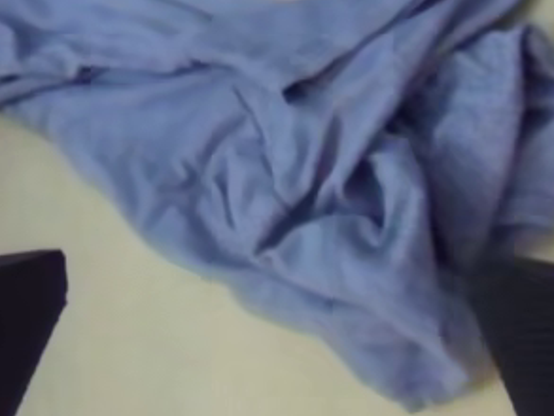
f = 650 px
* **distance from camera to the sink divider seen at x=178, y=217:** Not found.
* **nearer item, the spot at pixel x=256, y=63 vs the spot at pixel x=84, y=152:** The spot at pixel x=256, y=63.
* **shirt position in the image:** x=273, y=144
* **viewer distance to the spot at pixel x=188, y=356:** 38.2 cm.
